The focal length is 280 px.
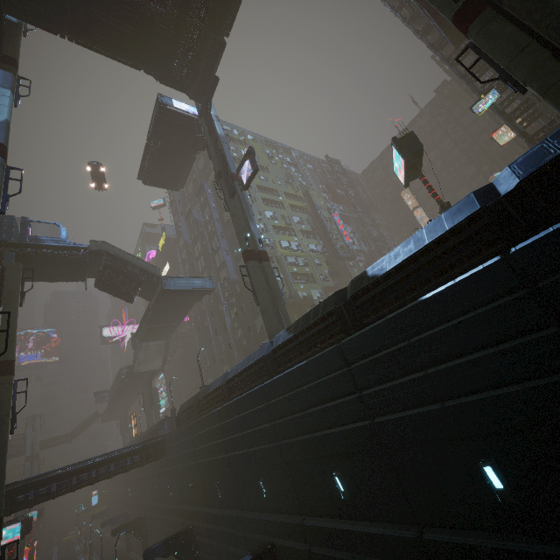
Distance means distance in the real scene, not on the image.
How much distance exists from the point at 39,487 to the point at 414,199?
78.4 metres

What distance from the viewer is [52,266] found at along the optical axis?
87.9 ft

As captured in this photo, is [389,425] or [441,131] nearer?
[389,425]

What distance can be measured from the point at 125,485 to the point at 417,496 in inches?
2149

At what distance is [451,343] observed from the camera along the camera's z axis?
7.65m

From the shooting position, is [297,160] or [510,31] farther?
[297,160]

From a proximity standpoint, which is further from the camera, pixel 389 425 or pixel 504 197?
pixel 389 425

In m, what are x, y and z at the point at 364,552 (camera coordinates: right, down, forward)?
(2.94, 9.50, 9.76)

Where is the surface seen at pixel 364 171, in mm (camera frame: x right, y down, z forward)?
(24031, -30754, 79688)

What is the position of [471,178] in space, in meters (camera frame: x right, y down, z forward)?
(40.22, -21.26, 58.91)

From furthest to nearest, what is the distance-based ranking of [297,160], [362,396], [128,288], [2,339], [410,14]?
1. [297,160]
2. [410,14]
3. [128,288]
4. [2,339]
5. [362,396]

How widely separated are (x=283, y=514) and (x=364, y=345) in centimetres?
1066

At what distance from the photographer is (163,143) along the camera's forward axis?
3225 cm

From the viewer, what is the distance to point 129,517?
4169 centimetres

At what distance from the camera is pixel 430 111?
65.6 metres

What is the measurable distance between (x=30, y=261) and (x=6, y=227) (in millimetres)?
3386

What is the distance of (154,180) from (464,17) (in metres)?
34.4

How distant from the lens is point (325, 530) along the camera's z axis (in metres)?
11.2

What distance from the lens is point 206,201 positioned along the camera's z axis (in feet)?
147

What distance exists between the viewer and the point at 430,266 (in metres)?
8.51

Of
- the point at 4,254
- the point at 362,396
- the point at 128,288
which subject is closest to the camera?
the point at 362,396

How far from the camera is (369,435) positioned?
963 centimetres

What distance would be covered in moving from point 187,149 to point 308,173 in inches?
1351
